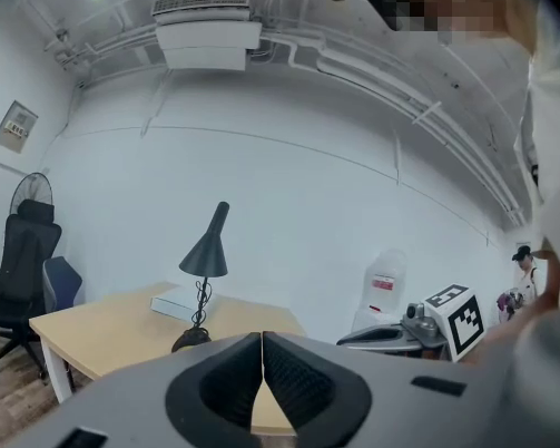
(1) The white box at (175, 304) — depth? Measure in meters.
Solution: approximately 0.58 m
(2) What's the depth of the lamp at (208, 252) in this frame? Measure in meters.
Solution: approximately 0.43 m
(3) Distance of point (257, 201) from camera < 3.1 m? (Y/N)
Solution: Y
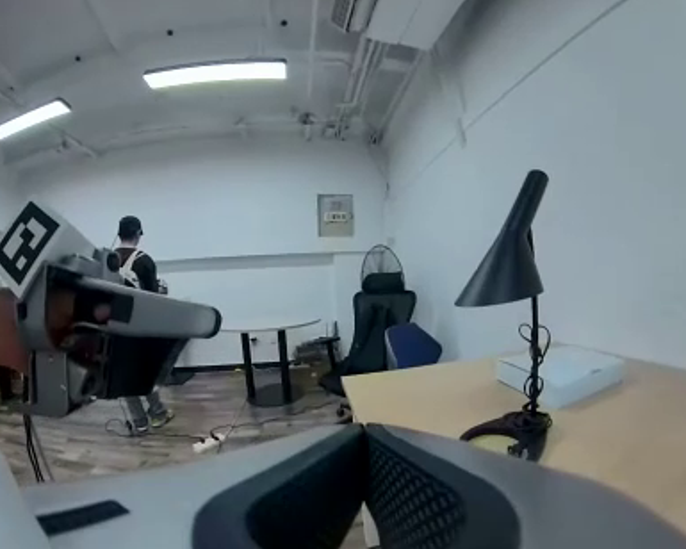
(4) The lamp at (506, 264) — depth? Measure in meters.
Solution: approximately 0.37 m
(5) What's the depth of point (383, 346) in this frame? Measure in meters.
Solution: approximately 1.68 m
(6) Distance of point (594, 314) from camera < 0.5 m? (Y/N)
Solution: N
